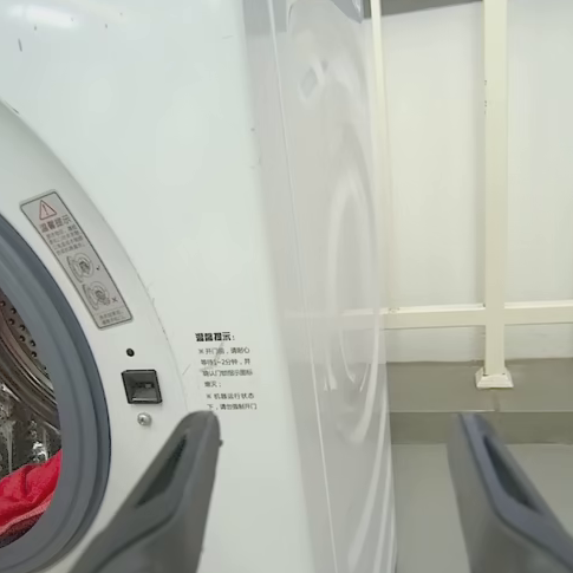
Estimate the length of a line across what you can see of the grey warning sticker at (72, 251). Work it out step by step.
Physical span ≈ 8.0 cm
Edge pixels: (38, 197), (118, 323)
Apparent span = √((118 - 38)² + (323 - 197)²) = 149 px
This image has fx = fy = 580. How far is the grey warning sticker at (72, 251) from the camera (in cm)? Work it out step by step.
Distance from the camera = focal length × physical span / apparent span = 580 × 8.0 / 149 = 31.1 cm
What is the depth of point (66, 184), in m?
0.307
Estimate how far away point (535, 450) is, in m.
1.035
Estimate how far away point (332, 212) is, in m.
0.390
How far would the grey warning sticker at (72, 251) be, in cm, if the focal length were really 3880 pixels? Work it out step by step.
Distance from the camera = focal length × physical span / apparent span = 3880 × 8.0 / 149 = 208.3 cm
